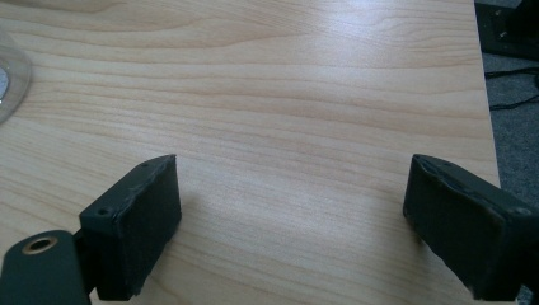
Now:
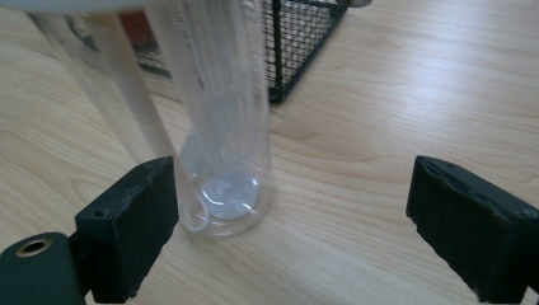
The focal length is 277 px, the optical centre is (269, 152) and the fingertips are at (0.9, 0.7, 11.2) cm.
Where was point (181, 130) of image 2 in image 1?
out of view
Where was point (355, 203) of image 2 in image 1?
[152, 80]
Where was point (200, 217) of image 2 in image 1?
out of view
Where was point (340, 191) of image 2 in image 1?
[134, 67]
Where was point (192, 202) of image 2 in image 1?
out of view
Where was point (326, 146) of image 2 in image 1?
[126, 17]
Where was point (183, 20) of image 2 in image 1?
out of view
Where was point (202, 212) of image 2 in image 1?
out of view
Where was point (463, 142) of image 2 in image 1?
out of view
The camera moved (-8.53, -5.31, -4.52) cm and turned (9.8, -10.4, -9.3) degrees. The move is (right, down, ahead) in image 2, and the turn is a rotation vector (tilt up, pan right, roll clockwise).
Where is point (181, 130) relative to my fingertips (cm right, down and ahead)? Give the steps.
Match in image 1: out of view, so can't triangulate
Depth ~ 24.3 cm
Right of the camera = (x - centre x) * depth / focal length = (181 - 269) * 24.3 / 277 = -7.7 cm
Down from the camera = (y - centre y) * depth / focal length = (130 - 152) * 24.3 / 277 = -1.9 cm
Offset = (right, down, depth) - fingertips = (-7.7, -1.9, 24.3) - (0.9, 0.7, 11.2) = (-8.6, -2.6, 13.1) cm
Is that point where the fingertips would close? no
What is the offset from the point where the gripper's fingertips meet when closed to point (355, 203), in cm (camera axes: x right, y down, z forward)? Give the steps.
Match in image 1: (152, 80)
Lens distortion: small
With the camera's turn undone = (152, 80) rotated by (-9.8, 10.4, 9.3) degrees = (218, 119)
Disparity in x = 218 - 355 = -137 px
Pixels from centre = 218 - 269 = -51 px
Depth = (focal length * move right - pixels from centre * move ahead) / disparity = (277 * (-8.53) - (-51) * (-4.52)) / (-137) = (-2362.81 - 230.52) / (-137) = -2593.33 / (-137) = 18.9 cm
Right of the camera = (x - centre x) * depth / focal length = (355 - 269) * 18.9 / 277 = 5.9 cm
Down from the camera = (y - centre y) * depth / focal length = (203 - 152) * 18.9 / 277 = 3.5 cm
Offset = (right, down, depth) - fingertips = (5.9, 3.5, 18.9) - (0.9, 0.7, 11.2) = (5.0, 2.8, 7.7) cm
Is that point where the fingertips would close? no
